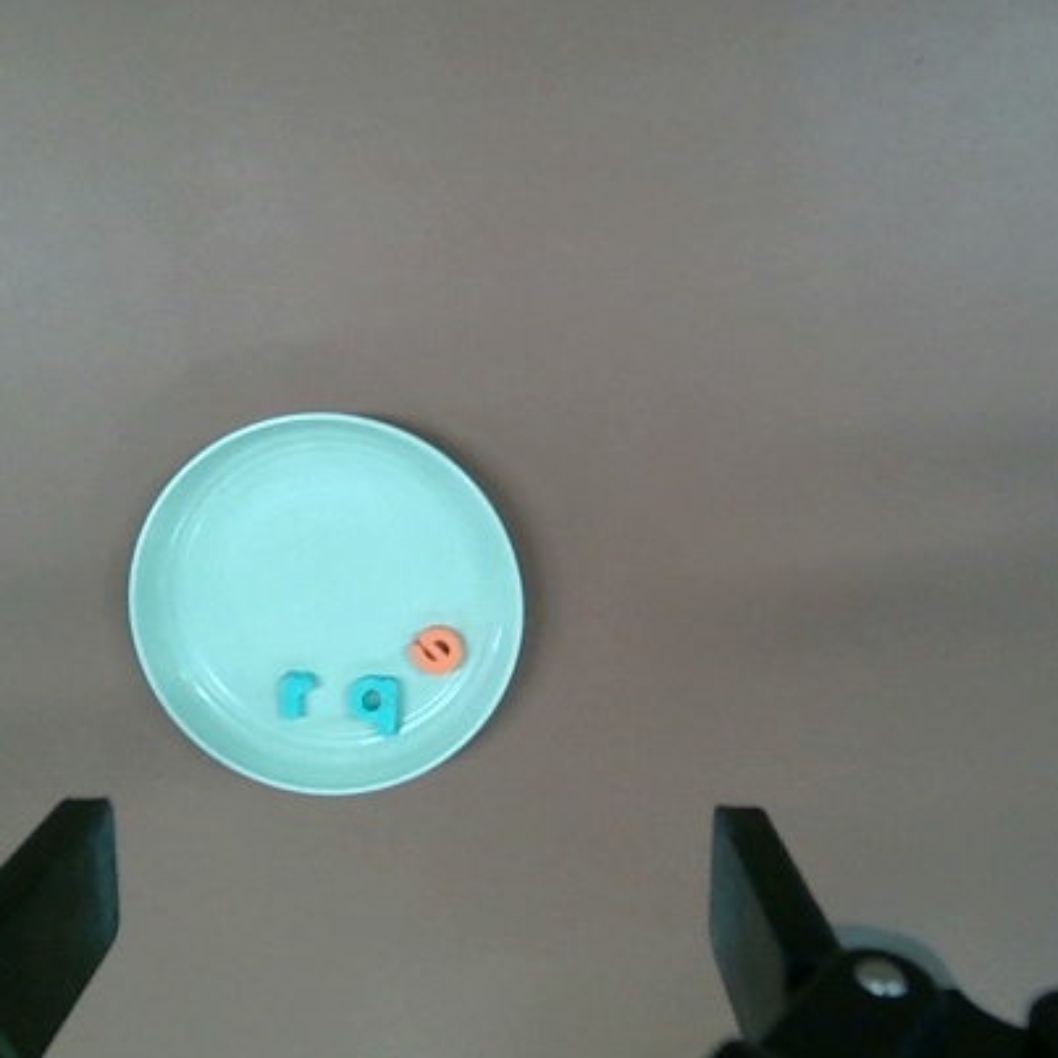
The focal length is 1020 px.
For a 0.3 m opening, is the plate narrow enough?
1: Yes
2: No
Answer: 1: Yes
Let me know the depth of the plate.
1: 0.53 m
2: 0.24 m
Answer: 1: 0.53 m
